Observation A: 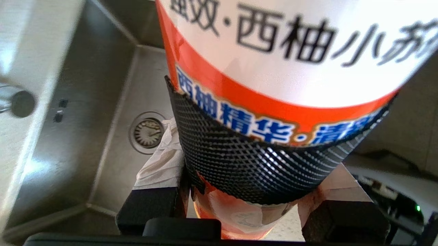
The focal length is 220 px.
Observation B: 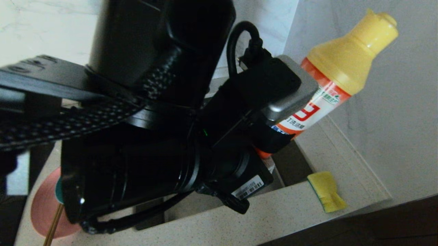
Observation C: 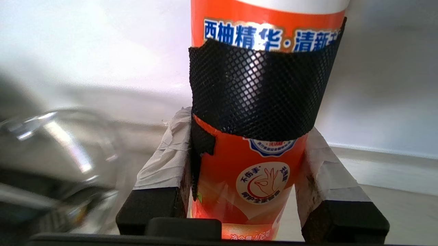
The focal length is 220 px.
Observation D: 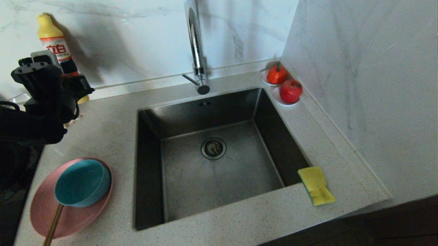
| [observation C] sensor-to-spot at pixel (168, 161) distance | 98 mm |
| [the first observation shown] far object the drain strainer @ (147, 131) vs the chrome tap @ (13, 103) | the drain strainer |
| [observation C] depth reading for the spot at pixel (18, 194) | 204 mm |
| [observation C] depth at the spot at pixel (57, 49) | 210 mm |
